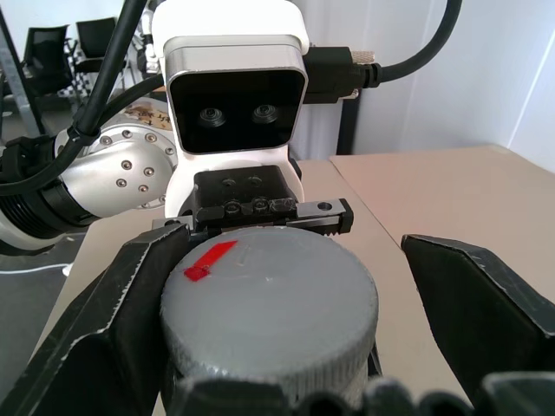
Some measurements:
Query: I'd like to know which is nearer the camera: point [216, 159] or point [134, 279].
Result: point [134, 279]
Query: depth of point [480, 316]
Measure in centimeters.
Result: 6.9
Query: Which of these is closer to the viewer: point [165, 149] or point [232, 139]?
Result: point [232, 139]
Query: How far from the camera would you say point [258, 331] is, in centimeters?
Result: 6.8
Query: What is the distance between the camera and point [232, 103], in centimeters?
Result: 11.1
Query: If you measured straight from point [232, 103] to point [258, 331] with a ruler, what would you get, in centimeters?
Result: 7.4
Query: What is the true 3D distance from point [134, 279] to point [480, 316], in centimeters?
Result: 6.9
